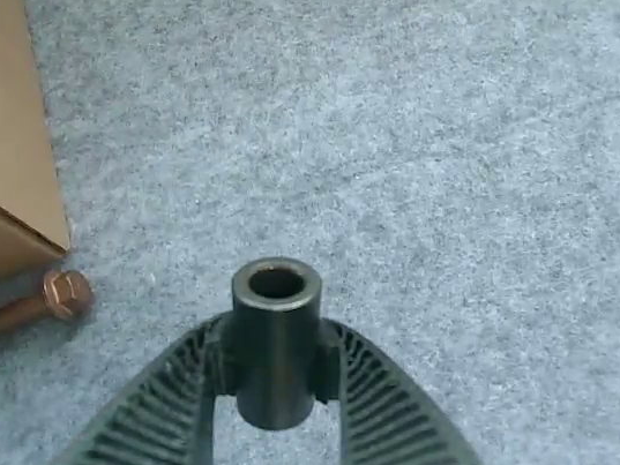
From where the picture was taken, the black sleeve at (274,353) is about 0.110 m away.
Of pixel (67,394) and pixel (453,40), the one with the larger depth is pixel (453,40).
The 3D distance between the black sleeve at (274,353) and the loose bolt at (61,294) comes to 0.118 m.
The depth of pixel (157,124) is 0.233 m.
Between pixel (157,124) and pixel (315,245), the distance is 0.092 m.
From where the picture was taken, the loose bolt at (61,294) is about 0.194 m away.
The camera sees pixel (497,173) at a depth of 0.202 m.
